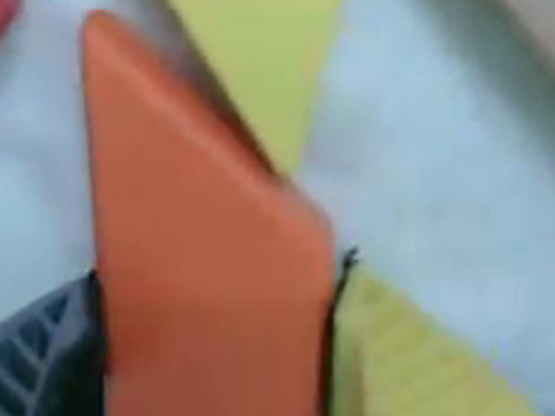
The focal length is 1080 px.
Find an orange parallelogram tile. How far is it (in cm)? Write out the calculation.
Pixel: (217, 263)
Edge pixels: (106, 318), (329, 302)
Apparent size = √((329 − 106)² + (318 − 302)²) = 224 px
Actual size ≈ 2.4 cm
Depth = focal length × actual size ÷ apparent size = 1080 × 2.4 ÷ 224 = 11.6 cm
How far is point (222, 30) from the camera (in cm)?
10.2
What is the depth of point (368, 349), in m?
0.10
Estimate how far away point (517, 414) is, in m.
0.10
